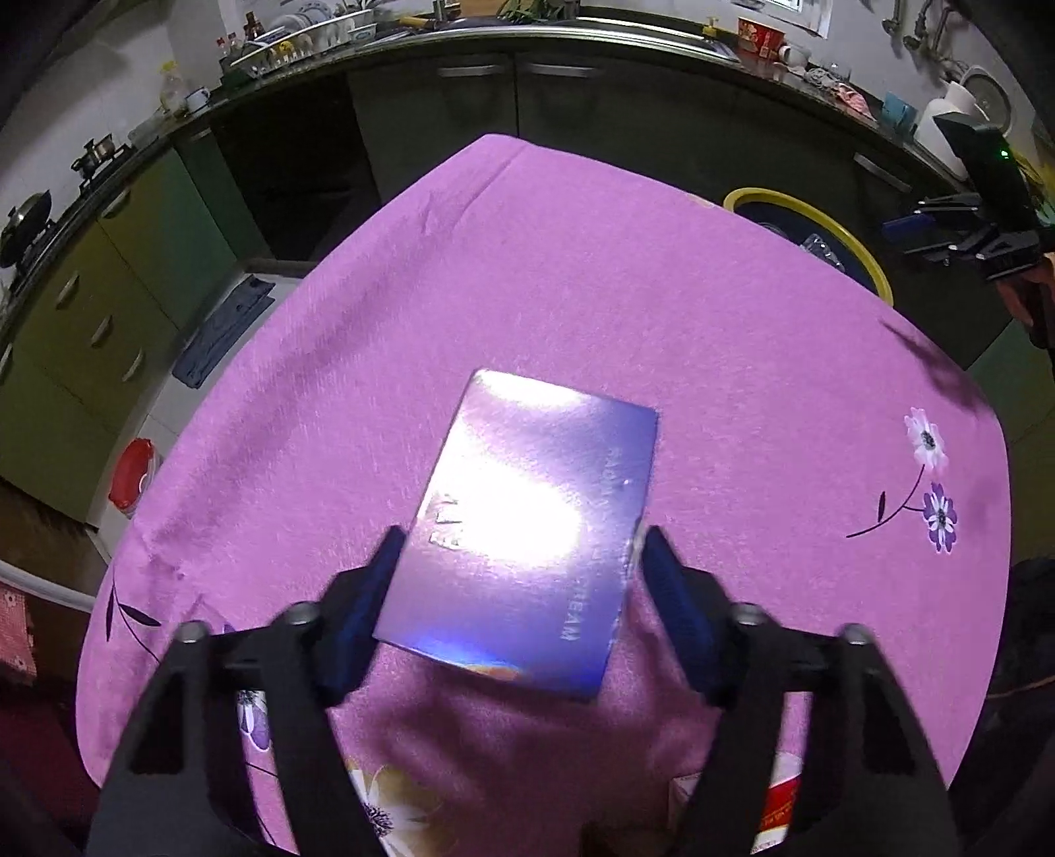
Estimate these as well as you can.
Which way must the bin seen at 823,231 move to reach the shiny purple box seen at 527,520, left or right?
left
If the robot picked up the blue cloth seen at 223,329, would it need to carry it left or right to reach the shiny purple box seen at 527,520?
right
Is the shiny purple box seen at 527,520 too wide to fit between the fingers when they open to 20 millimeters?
yes
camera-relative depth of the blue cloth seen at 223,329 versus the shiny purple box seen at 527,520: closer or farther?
farther
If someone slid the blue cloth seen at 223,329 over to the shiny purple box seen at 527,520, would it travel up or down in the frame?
down
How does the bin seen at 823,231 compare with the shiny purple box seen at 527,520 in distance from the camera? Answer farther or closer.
farther
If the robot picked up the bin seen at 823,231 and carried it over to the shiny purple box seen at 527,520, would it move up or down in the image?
down
